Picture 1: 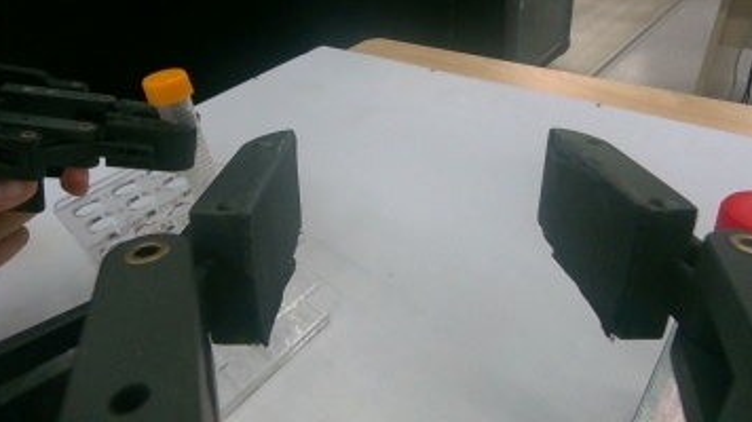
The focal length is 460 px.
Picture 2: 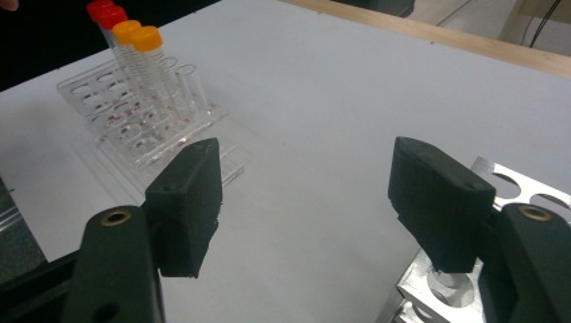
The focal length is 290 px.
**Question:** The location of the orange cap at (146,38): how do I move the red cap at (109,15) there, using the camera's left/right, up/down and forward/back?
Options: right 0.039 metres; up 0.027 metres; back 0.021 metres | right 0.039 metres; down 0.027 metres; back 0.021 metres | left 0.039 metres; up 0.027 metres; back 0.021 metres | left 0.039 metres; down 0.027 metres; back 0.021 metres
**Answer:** right 0.039 metres; down 0.027 metres; back 0.021 metres

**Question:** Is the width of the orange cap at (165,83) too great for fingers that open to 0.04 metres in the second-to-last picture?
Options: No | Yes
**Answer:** No

